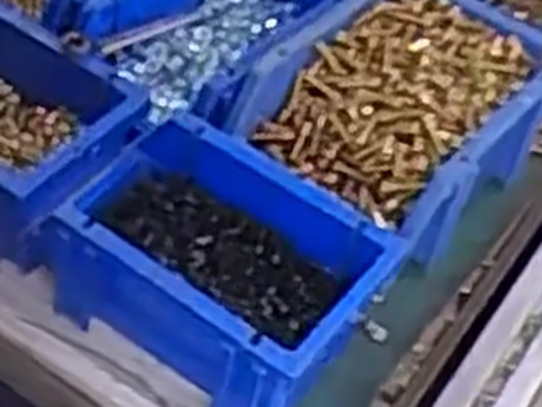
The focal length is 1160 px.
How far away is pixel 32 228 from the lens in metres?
0.54

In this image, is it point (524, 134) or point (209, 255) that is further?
point (524, 134)

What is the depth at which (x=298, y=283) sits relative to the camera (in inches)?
22.07

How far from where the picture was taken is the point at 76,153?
1.842ft

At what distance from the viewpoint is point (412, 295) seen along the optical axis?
614mm

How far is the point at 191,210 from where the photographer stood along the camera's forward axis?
583mm

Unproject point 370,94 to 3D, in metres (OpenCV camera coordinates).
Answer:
(0.053, -0.058, 0.623)

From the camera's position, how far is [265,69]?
607 mm

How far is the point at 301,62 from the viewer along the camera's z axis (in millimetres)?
635

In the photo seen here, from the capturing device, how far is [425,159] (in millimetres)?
596

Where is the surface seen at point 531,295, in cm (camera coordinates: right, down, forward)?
(14.5, 5.1, 66.3)

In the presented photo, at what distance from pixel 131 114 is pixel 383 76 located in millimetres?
139

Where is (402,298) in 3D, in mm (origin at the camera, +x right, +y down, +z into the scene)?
(68, 50, 611)

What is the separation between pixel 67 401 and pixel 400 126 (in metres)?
0.22

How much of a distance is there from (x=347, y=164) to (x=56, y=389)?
187 mm

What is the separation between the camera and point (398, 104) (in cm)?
61.5

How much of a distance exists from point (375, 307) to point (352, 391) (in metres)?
0.05

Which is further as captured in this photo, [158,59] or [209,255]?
[158,59]

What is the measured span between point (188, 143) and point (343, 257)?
97mm

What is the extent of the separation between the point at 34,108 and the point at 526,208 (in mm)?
278

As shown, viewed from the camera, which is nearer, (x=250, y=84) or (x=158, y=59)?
(x=250, y=84)
